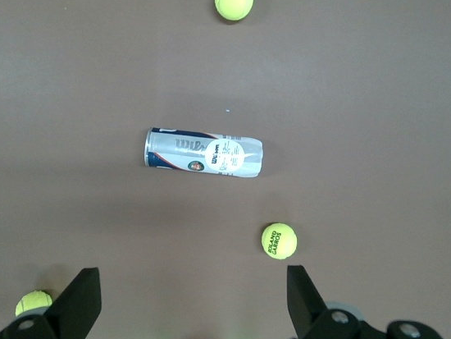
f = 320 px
Before approaching the can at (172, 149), the arm must first move 0.061 meters to the left and 0.023 meters up.
Projected onto the approach axis, the distance from the fingertips to the can comes to 0.405 meters.
